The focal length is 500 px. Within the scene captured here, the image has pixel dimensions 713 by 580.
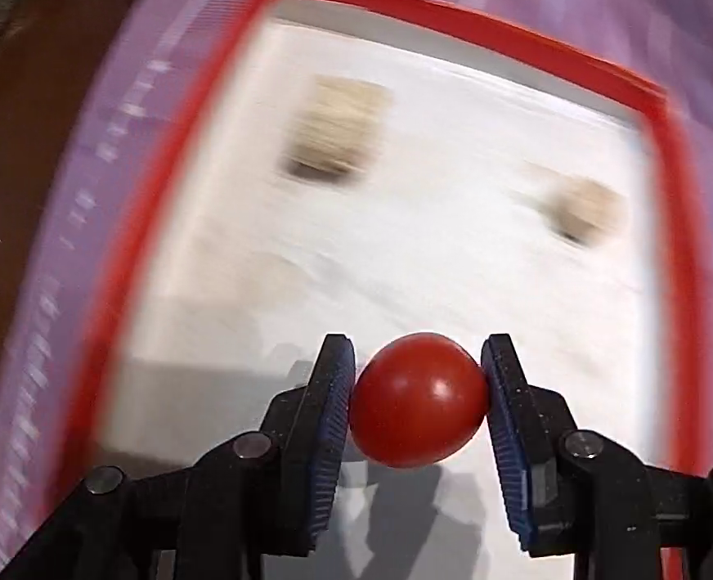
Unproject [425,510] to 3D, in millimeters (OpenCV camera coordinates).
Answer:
(21, 74, 156)

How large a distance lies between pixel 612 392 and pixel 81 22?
0.342 m

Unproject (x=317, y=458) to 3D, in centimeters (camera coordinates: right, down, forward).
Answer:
(-0.7, 2.9, 8.3)

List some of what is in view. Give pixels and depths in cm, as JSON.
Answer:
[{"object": "red-rimmed white tray", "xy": [679, 191], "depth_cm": 18.5}, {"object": "red tomato", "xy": [415, 410], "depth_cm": 10.6}]

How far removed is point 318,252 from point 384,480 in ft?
0.271

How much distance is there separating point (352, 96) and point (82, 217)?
11.6 centimetres

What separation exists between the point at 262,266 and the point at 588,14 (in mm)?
218

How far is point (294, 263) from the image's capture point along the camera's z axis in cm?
17.8

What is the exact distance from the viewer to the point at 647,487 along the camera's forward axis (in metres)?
0.066

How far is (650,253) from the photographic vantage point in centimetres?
19.6

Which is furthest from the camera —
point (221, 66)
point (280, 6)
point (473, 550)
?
point (280, 6)

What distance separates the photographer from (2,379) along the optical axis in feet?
0.559

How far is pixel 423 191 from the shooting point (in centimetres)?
19.3

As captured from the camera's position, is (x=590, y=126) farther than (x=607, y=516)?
Yes

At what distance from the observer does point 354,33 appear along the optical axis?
8.36 inches

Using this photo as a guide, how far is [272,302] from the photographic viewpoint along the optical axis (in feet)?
0.566

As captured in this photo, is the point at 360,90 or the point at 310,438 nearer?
the point at 310,438

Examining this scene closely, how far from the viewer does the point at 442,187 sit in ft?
0.638
